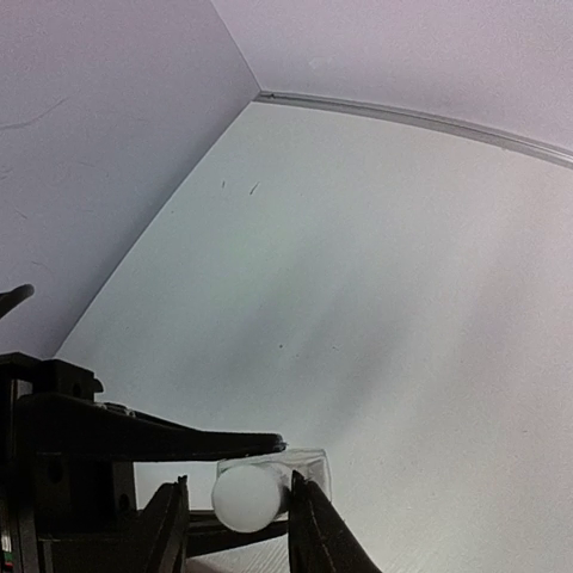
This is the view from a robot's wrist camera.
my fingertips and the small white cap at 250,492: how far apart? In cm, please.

about 0.4 centimeters

